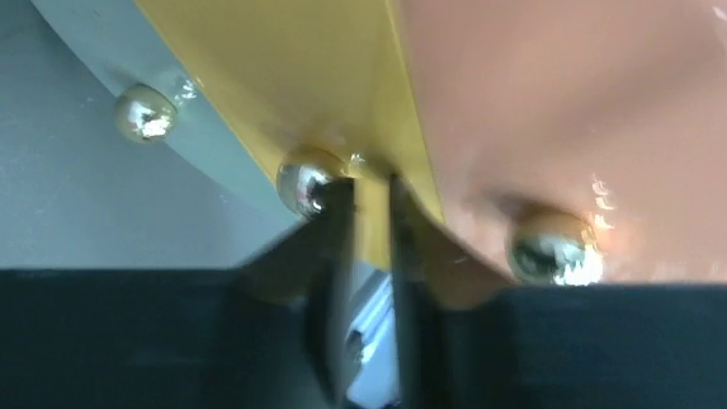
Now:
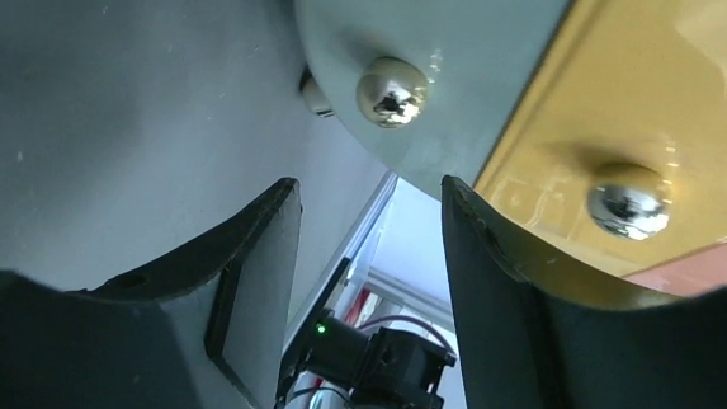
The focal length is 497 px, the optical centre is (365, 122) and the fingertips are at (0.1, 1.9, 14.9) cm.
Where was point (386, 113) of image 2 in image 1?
[137, 130]
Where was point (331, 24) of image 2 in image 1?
[96, 63]
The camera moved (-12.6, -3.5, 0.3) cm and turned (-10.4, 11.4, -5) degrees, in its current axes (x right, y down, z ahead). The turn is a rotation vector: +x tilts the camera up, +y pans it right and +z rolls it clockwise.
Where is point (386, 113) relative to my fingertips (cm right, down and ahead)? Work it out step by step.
In image 1: (137, 130)
Lens distortion: small
Corrected for the turn = (137, 130) rotated by (10.4, -11.4, 5) degrees = (2, 6)
Parallax in x = 2 - 386 = -384 px
Pixels from centre = 2 - 365 = -363 px
Depth = (focal length * move right - pixels from centre * move ahead) / parallax = (497 * (-12.6) - (-363) * 0.3) / (-384) = (-6262.2 - (-108.9)) / (-384) = -6153.3 / (-384) = 16.0 cm
Right of the camera = (x - centre x) * depth / focal length = (386 - 365) * 16.0 / 497 = 0.7 cm
Down from the camera = (y - centre y) * depth / focal length = (113 - 122) * 16.0 / 497 = -0.3 cm
Offset = (right, down, depth) - fingertips = (0.7, -0.3, 16.0) - (0.1, 1.9, 14.9) = (0.6, -2.2, 1.1) cm
If I closed now, would that point be between the fingertips? no
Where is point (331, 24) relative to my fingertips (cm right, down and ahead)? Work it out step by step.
In image 1: (96, 63)
Lens distortion: small
Corrected for the turn = (96, 63) rotated by (10.4, -11.4, 5) degrees = (-55, -81)
Parallax in x = -55 - 331 = -386 px
Pixels from centre = -55 - 365 = -420 px
Depth = (focal length * move right - pixels from centre * move ahead) / parallax = (497 * (-12.6) - (-420) * 0.3) / (-386) = (-6262.2 - (-126)) / (-386) = -6136.2 / (-386) = 15.9 cm
Right of the camera = (x - centre x) * depth / focal length = (331 - 365) * 15.9 / 497 = -1.1 cm
Down from the camera = (y - centre y) * depth / focal length = (24 - 122) * 15.9 / 497 = -3.1 cm
Offset = (right, down, depth) - fingertips = (-1.1, -3.1, 15.9) - (0.1, 1.9, 14.9) = (-1.2, -5.0, 1.0) cm
If I closed now, would that point be between the fingertips? no
